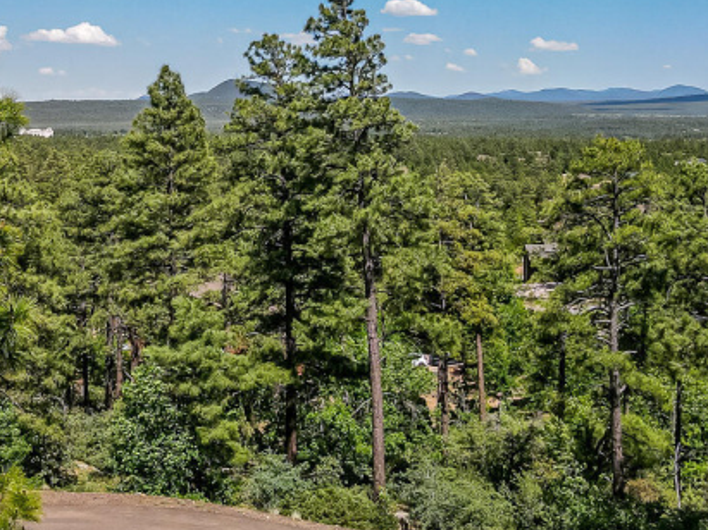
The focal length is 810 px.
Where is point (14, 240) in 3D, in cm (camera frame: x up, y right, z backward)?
(21, -299, -680)

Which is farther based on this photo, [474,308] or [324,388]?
[474,308]

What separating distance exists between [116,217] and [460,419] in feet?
49.4

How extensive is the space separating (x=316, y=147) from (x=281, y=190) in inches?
74.5

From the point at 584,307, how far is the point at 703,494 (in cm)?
563

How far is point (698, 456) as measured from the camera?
3280 cm

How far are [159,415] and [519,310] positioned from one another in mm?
25784

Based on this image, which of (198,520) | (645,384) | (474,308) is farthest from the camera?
(474,308)

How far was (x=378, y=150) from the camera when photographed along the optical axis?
65.1 feet

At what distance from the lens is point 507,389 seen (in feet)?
129

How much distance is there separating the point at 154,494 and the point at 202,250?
666 cm

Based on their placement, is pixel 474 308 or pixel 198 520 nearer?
pixel 198 520

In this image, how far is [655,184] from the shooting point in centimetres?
2156

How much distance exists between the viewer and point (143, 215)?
23.1m

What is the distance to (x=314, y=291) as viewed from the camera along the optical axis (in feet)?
71.2

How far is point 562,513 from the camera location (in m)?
21.0

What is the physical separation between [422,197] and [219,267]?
597cm

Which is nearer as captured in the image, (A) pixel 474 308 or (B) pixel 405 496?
(B) pixel 405 496

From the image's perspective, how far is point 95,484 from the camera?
20.6 meters

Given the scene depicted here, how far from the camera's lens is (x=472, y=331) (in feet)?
107

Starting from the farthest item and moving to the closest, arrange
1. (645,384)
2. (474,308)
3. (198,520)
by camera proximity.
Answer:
(474,308)
(645,384)
(198,520)

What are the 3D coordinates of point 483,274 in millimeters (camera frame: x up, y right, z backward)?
(-299, 4586, -30620)

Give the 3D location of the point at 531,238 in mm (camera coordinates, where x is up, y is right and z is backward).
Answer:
(799, 4921, -23902)
